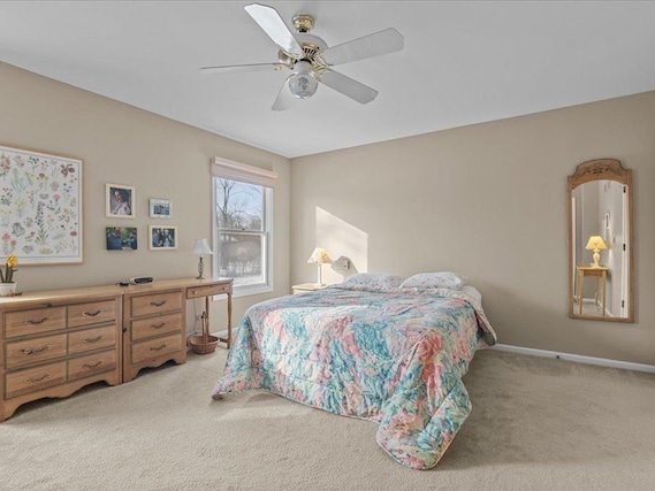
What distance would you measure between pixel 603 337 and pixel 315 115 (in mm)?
3602

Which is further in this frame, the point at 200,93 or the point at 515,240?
the point at 515,240

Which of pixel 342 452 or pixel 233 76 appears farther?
pixel 233 76

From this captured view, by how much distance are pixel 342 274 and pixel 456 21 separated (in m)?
3.42

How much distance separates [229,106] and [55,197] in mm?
1717

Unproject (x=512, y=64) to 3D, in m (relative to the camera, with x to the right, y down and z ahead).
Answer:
(1.43, -1.39, 2.79)

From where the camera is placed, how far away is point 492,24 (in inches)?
89.9

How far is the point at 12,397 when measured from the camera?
2413 mm

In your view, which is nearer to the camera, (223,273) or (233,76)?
(233,76)

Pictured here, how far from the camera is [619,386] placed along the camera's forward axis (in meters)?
2.94

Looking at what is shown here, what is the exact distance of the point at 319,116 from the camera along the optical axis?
387 cm

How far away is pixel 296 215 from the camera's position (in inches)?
220

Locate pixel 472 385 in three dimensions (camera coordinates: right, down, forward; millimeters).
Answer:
(1200, 1161, 2998)

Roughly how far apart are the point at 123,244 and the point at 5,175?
102cm

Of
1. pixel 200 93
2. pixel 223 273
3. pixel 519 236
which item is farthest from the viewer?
pixel 223 273

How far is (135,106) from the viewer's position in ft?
11.7

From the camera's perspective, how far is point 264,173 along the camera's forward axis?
4987 millimetres

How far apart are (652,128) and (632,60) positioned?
91cm

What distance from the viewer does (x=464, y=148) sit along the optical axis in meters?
4.21

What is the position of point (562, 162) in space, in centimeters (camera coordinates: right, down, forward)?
(238, -84, 368)

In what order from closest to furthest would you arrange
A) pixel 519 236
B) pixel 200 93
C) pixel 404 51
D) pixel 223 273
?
1. pixel 404 51
2. pixel 200 93
3. pixel 519 236
4. pixel 223 273

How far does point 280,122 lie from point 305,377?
108 inches

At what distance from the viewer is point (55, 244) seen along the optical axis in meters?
3.00
